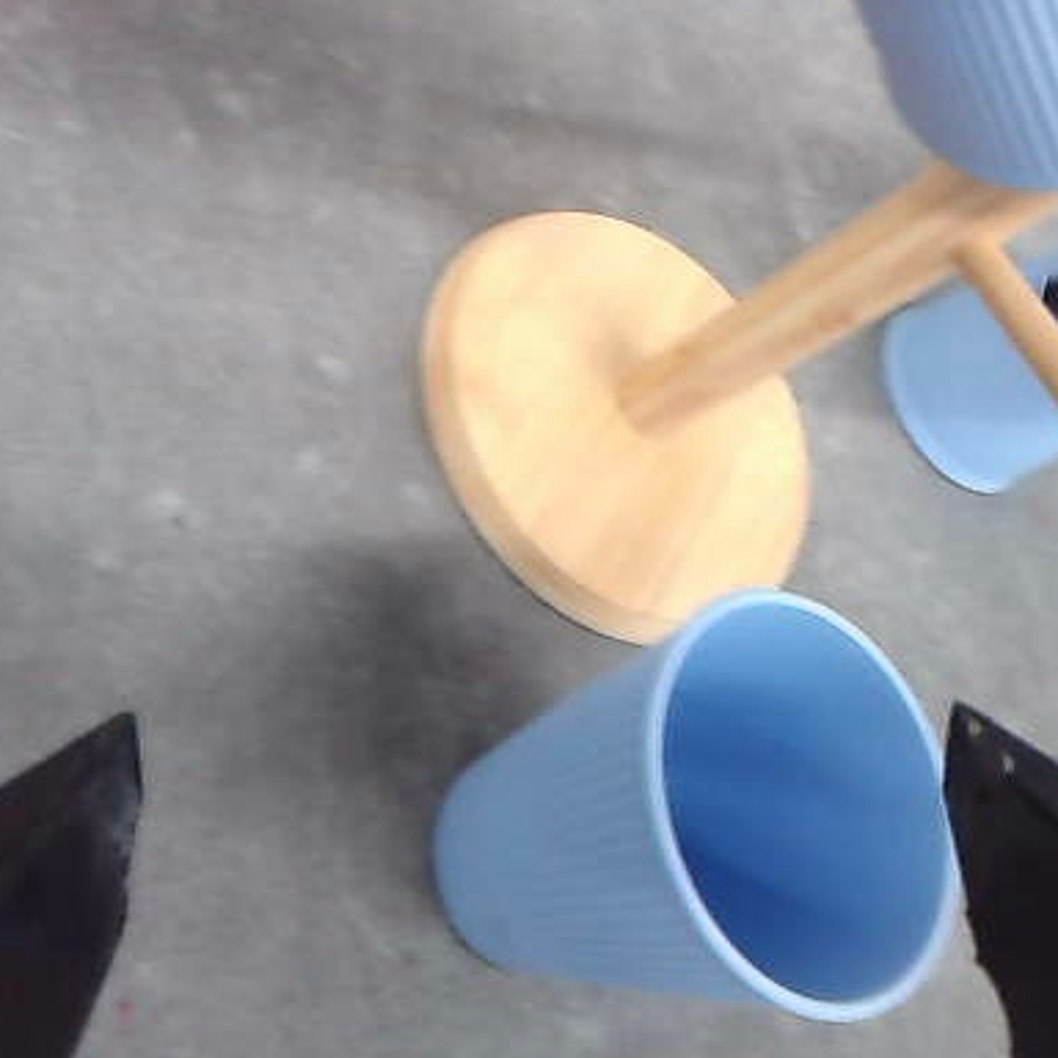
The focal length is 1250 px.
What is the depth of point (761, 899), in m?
0.300
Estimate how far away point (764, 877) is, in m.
0.304
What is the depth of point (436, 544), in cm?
36.0
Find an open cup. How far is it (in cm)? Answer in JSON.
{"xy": [701, 814], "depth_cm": 33.0}
